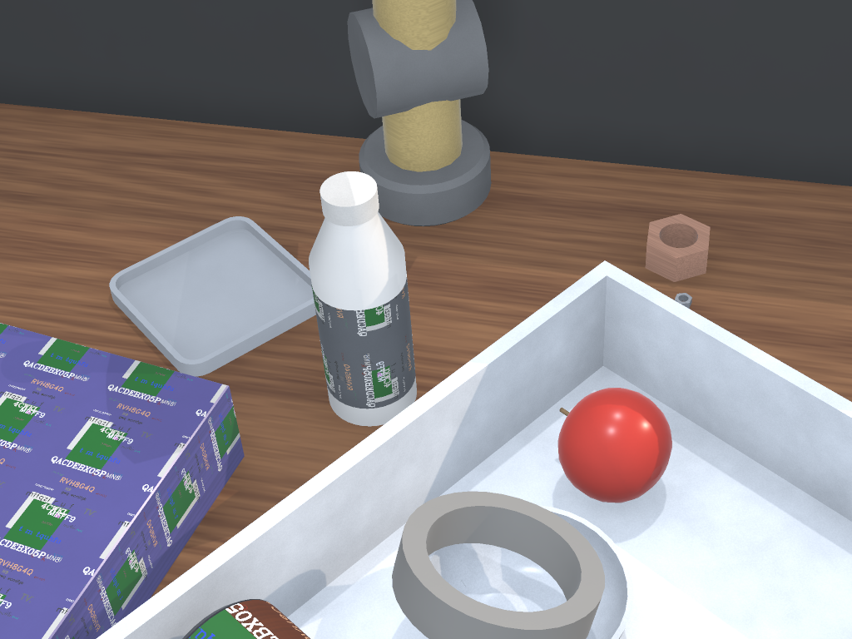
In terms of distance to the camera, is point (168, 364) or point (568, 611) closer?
point (568, 611)

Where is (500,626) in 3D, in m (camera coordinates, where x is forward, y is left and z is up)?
(0.639, -0.033, -0.137)

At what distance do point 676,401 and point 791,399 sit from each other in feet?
0.292

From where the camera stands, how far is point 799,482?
77.6 cm

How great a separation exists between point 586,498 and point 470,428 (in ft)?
0.245

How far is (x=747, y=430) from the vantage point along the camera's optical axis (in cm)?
78.6

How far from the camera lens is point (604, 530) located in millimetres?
766

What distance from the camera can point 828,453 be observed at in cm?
74.6

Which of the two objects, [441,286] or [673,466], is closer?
[673,466]

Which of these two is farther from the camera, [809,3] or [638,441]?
[809,3]

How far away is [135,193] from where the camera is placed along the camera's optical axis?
1.011 meters

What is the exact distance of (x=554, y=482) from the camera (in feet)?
2.599

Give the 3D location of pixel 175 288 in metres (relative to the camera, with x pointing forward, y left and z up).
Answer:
(0.930, 0.162, 0.020)

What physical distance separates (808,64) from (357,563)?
434 millimetres

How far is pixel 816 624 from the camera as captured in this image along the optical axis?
2.348 ft

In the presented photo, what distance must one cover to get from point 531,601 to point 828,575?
0.504 ft

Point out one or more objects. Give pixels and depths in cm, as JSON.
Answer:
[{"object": "bottle", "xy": [362, 304], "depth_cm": 77.0}, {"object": "tray", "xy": [215, 294], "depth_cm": 92.3}]

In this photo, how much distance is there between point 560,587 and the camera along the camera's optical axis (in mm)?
736
